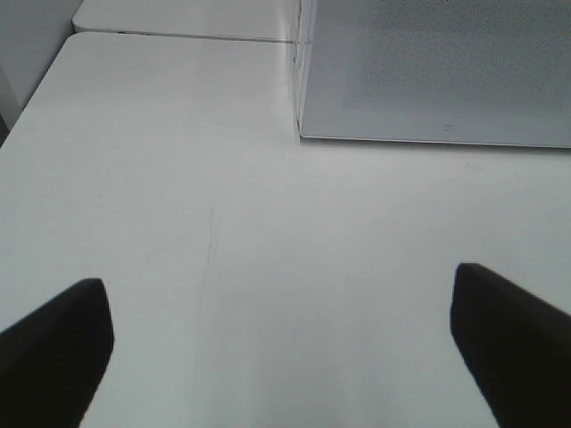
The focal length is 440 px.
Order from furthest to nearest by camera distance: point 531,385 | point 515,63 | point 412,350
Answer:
point 515,63
point 412,350
point 531,385

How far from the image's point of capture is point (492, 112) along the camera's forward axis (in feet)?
1.623

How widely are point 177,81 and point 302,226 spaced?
0.298 metres

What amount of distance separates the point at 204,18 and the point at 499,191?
0.526 metres

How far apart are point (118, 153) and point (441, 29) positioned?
367 mm

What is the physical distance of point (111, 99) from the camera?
0.575 m

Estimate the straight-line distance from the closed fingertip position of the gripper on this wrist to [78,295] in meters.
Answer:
0.052

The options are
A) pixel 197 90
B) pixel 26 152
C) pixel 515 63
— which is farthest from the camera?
pixel 197 90

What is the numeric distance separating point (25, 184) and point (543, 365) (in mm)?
502

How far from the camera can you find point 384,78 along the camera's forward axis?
0.462 m

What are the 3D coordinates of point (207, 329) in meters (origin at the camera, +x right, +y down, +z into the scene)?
(-0.064, 0.112, 0.368)

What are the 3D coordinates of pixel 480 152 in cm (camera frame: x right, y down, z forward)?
(23.7, -5.1, 53.4)

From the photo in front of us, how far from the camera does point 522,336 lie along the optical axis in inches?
3.60

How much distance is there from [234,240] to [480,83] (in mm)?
305

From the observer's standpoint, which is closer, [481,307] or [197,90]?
[481,307]

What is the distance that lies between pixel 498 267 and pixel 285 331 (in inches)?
8.45

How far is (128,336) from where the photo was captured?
0.359m

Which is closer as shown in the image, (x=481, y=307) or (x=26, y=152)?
(x=481, y=307)

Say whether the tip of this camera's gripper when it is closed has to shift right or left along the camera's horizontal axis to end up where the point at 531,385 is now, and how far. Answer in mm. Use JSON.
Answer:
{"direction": "right", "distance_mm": 50}

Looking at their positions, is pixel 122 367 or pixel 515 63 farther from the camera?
pixel 515 63

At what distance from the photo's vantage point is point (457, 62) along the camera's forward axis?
0.449 meters

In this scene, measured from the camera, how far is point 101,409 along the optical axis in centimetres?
32.0

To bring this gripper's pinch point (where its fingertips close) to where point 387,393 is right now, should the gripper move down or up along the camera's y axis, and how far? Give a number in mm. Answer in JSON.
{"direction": "down", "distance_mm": 121}

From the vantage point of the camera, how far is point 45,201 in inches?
17.83

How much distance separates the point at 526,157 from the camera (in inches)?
20.92

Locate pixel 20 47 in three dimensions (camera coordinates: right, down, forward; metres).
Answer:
(-0.325, -0.181, 0.548)

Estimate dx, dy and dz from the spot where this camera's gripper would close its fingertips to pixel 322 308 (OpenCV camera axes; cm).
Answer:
(3.4, 6.9, 26.6)
